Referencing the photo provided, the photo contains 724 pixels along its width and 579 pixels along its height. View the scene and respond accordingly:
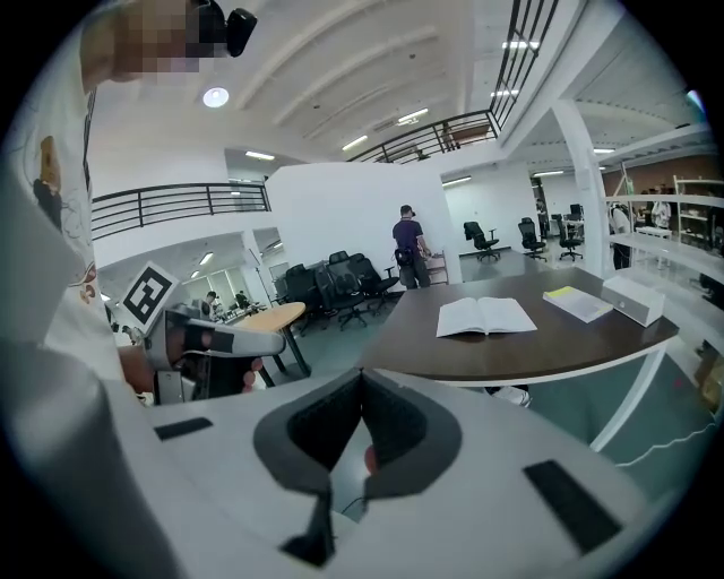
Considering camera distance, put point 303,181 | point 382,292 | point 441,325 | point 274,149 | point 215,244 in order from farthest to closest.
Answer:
point 274,149
point 215,244
point 303,181
point 382,292
point 441,325

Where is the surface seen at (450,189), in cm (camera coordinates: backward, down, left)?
(-461.1, -314.2, -282.1)

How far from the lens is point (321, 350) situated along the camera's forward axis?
228.4 centimetres

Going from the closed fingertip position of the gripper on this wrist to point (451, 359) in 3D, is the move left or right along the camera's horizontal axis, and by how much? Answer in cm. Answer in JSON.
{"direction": "right", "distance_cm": 29.2}

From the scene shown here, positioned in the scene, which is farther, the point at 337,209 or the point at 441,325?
the point at 337,209

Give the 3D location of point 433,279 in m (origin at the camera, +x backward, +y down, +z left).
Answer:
(-2.933, -0.153, -1.297)

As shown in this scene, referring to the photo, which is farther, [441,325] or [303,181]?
[303,181]

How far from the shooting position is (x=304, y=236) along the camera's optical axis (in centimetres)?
399.4

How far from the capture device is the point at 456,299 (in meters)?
0.872

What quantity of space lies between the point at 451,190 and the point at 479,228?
4.933ft

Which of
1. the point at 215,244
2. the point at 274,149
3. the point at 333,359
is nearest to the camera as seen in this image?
the point at 333,359

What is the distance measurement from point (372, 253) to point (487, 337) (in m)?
3.025

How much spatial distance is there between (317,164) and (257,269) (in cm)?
268.7

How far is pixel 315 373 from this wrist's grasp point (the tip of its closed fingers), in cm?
202.7

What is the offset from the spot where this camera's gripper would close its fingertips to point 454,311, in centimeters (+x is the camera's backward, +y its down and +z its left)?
(-61.8, 5.4, -43.1)

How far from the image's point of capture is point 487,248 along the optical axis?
4047 millimetres

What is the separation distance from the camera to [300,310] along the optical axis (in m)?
1.647

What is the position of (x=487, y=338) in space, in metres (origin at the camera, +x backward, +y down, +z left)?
(-0.505, 0.176, -0.436)

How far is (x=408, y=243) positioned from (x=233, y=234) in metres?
4.124

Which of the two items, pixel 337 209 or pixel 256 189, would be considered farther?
pixel 256 189

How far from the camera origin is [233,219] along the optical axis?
3.389 meters

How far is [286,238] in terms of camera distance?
4.260m

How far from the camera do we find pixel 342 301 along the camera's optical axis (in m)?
2.699

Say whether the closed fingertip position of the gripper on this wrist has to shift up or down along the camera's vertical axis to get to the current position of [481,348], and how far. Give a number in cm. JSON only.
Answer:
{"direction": "down", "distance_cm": 14.3}

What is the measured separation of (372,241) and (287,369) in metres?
2.664

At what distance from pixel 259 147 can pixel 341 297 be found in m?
6.033

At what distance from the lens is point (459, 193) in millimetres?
4535
